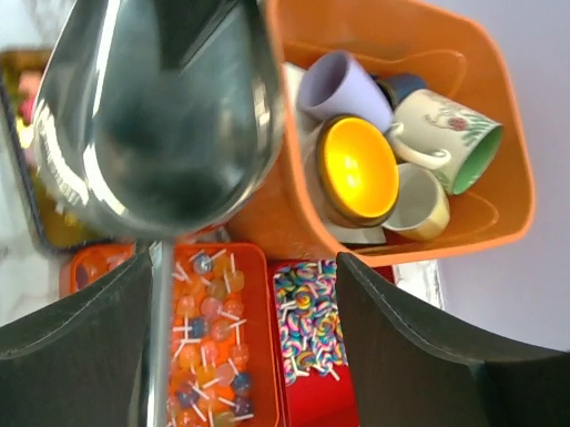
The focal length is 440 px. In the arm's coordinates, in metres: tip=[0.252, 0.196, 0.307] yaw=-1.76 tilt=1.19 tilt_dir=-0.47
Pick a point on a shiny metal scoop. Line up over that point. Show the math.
Shiny metal scoop: pixel (152, 151)
Where the gripper would land: (170, 276)
Offset right in the picture ~ -0.004 m
Offset up in the picture ~ 0.065 m
Picture right, in the arm's axes = (cos(yaw), sin(yaw)) = (cos(-1.76), sin(-1.76)) = (-0.188, -0.982)
Picture up, in the arm's axes = (-sin(yaw), cos(yaw)) = (0.982, -0.188)
Move = offset right * picture right + offset up * picture up = -0.004 * (-0.188, -0.982) + 0.065 * (0.982, -0.188) = (0.065, -0.008) m
Target = tip + move = (0.252, 0.196) + (0.065, -0.008) = (0.317, 0.188) m
Distance to move = sqrt(0.065**2 + (-0.008)**2) = 0.065 m
Lined up already (within 0.02 m)? 0.065 >= 0.02, so no
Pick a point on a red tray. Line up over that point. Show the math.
Red tray: pixel (317, 406)
Where the gripper would land: (170, 276)
Offset right in the picture ~ 0.277 m
Offset up in the picture ~ -0.125 m
Picture right, in the arm's axes = (cos(yaw), sin(yaw)) = (cos(-1.76), sin(-1.76)) = (-0.188, -0.982)
Picture up, in the arm's axes = (-sin(yaw), cos(yaw)) = (0.982, -0.188)
Move = offset right * picture right + offset up * picture up = 0.277 * (-0.188, -0.982) + (-0.125) * (0.982, -0.188) = (-0.175, -0.249) m
Target = tip + move = (0.252, 0.196) + (-0.175, -0.249) = (0.077, -0.053) m
Distance to move = sqrt((-0.175)**2 + (-0.249)**2) = 0.304 m
Lined up already (within 0.02 m)? 0.304 >= 0.02, so no
